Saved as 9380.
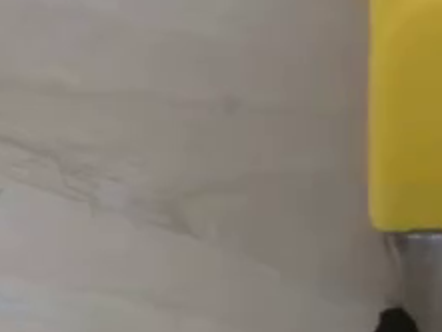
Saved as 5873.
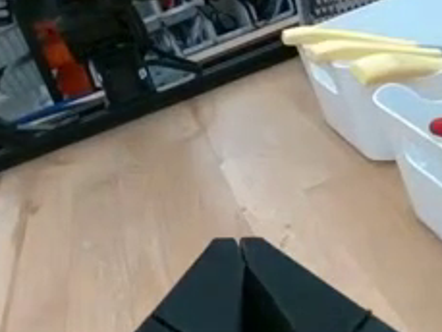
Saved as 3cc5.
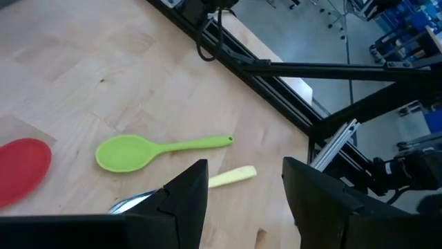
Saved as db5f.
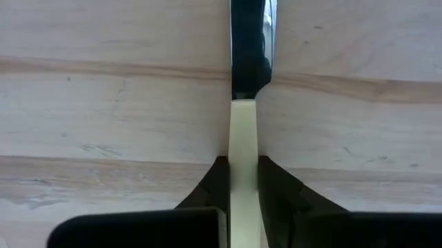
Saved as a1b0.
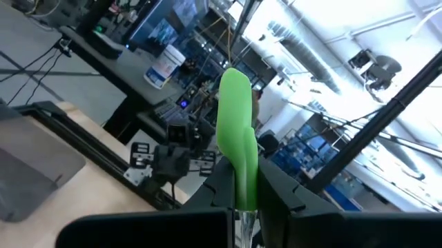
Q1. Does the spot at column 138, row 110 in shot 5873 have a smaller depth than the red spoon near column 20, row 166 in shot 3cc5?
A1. no

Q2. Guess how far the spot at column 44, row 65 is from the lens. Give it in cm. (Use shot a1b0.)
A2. 261.7

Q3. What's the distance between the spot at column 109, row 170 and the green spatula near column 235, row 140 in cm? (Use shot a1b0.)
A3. 61.3

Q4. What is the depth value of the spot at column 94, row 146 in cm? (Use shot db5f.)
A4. 8.3

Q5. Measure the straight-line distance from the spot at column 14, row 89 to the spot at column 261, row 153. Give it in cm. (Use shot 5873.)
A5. 251.7

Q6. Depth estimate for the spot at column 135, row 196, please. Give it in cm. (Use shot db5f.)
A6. 9.3

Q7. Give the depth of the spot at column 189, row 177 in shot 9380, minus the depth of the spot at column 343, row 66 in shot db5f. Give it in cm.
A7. 3.3

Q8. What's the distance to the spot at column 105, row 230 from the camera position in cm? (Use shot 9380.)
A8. 10.7

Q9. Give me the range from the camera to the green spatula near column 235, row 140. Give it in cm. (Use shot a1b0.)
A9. 9.4

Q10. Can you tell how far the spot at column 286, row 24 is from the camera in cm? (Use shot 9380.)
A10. 8.8

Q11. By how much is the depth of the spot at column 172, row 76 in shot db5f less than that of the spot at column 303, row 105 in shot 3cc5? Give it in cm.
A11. 44.4

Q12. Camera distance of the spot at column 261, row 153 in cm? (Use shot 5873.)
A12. 55.2

